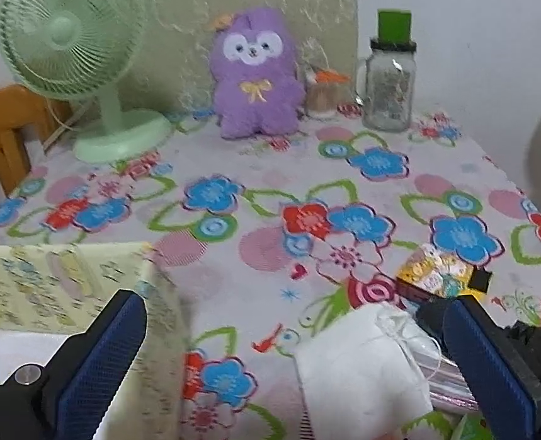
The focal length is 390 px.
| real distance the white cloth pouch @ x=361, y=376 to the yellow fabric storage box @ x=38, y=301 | 9.2 inches. |
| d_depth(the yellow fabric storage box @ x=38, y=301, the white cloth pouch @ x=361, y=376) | 1.5 inches. |
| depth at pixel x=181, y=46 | 24.9 inches. |
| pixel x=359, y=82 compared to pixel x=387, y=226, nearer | Pixel x=387, y=226. |
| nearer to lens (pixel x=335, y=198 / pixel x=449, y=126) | Pixel x=335, y=198. |
